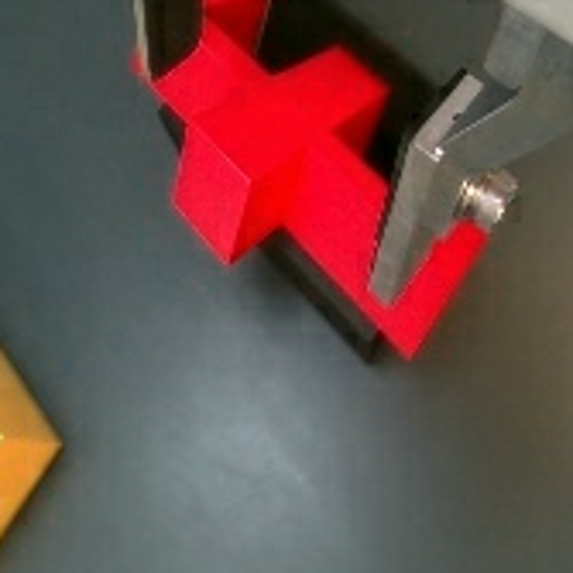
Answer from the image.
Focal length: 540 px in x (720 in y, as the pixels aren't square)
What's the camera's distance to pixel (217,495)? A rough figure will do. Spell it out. ten inches
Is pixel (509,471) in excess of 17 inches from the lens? no
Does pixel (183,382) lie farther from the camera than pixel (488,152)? yes
